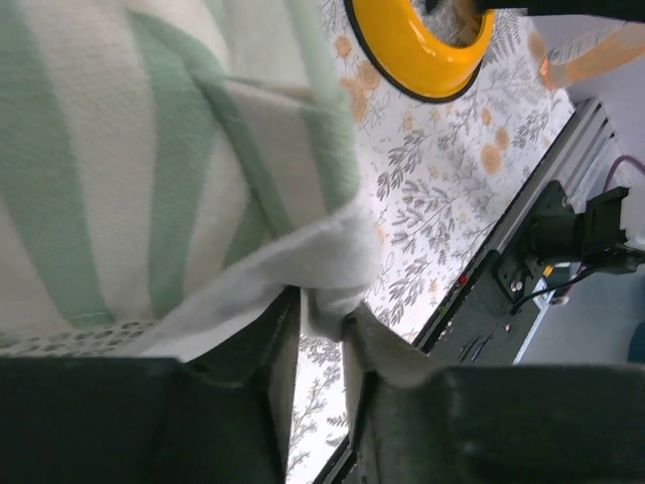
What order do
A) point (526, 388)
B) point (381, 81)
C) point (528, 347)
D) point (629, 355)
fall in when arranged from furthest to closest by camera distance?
point (629, 355)
point (528, 347)
point (381, 81)
point (526, 388)

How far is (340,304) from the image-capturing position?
126 millimetres

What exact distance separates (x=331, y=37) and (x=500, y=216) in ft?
0.99

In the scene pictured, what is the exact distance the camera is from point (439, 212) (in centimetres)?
45.0

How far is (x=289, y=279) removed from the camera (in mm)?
122

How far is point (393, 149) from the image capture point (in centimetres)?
42.0

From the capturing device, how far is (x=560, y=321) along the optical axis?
560 mm

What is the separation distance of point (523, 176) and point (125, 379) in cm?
58.6

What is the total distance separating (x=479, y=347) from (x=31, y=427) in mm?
493

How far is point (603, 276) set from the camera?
630 mm

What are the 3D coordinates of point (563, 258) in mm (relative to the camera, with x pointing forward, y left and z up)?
(498, -307, -17)

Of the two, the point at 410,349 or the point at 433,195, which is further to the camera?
the point at 433,195

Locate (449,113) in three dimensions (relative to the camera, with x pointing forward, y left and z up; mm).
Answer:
(468, -151, 158)

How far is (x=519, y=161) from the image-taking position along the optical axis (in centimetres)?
53.3

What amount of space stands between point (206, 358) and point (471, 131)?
483mm

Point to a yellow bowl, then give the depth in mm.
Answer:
(418, 55), 405 mm

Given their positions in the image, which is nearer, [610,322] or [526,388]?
[526,388]

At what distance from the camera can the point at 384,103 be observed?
0.42m

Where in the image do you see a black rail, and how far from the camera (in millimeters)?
(524, 282), 505 millimeters

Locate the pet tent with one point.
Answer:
[121, 171]
